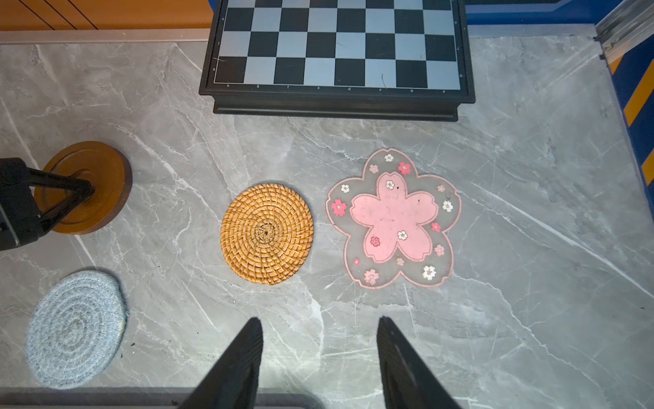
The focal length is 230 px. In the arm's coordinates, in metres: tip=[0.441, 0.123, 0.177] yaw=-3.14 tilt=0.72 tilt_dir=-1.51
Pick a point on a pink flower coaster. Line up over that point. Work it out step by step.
Pink flower coaster: at (393, 210)
Spot straight below the gripper: (324, 287)
Gap right in the image ≈ 0.082 m
Gap up in the image ≈ 0.079 m
Image right, in the arm's axes = (cos(yaw), sin(yaw)) = (cos(-3.14), sin(-3.14)) = (-1.000, -0.002)
Image up, in the arm's axes = (-sin(yaw), cos(yaw)) = (0.002, -1.000)
Move = gap right × image right + gap up × image up = 0.082 × (-1.000, -0.002) + 0.079 × (0.002, -1.000) = (-0.082, -0.079) m
Goal = tip + move = (0.441, 0.123) + (-0.082, -0.079) = (0.359, 0.044) m
Distance to move = √((-0.082)² + (-0.079)²) = 0.114 m
Lined up already (within 0.02 m)? 0.114 ≥ 0.02, so no
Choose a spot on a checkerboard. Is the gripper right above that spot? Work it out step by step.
Checkerboard: at (382, 44)
Spot straight below the gripper: (324, 287)
Gap right in the image ≈ 0.073 m
Gap up in the image ≈ 0.261 m
Image right, in the arm's axes = (cos(yaw), sin(yaw)) = (cos(-3.14), sin(-3.14)) = (-1.000, -0.002)
Image up, in the arm's axes = (-sin(yaw), cos(yaw)) = (0.002, -1.000)
Move = gap right × image right + gap up × image up = 0.073 × (-1.000, -0.002) + 0.261 × (0.002, -1.000) = (-0.072, -0.261) m
Goal = tip + move = (0.441, 0.123) + (-0.072, -0.261) = (0.369, -0.138) m
Distance to move = √((-0.072)² + (-0.261)²) = 0.271 m
Lined up (within 0.02 m)? 0.271 ≥ 0.02, so no
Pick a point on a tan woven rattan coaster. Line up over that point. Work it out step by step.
Tan woven rattan coaster: at (266, 230)
Spot straight below the gripper: (324, 287)
Gap right in the image ≈ -0.065 m
Gap up in the image ≈ 0.057 m
Image right, in the arm's axes = (cos(yaw), sin(yaw)) = (cos(-3.14), sin(-3.14)) = (-1.000, -0.002)
Image up, in the arm's axes = (-sin(yaw), cos(yaw)) = (0.002, -1.000)
Move = gap right × image right + gap up × image up = -0.065 × (-1.000, -0.002) + 0.057 × (0.002, -1.000) = (0.065, -0.057) m
Goal = tip + move = (0.441, 0.123) + (0.065, -0.057) = (0.506, 0.066) m
Distance to move = √(0.065² + (-0.057)²) = 0.086 m
Lined up already (within 0.02 m)? 0.086 ≥ 0.02, so no
